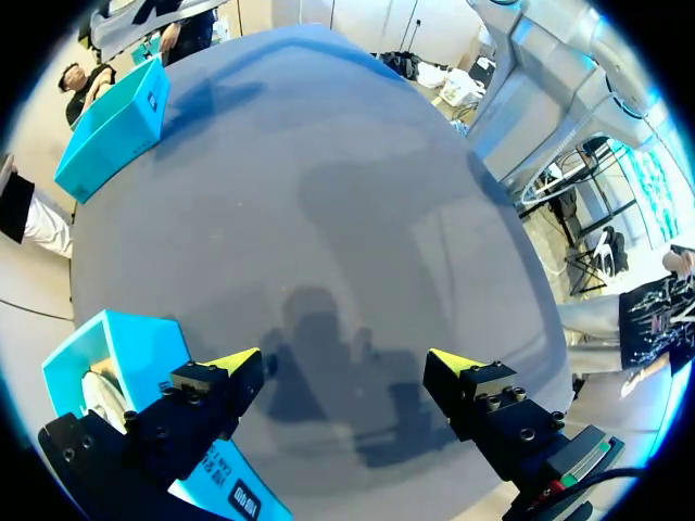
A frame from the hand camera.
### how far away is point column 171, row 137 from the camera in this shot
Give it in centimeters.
33.8

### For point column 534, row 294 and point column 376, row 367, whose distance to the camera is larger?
point column 534, row 294

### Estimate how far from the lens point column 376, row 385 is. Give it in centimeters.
26.9

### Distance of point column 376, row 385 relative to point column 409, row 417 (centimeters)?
7.4

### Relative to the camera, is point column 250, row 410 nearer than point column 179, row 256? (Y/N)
Y

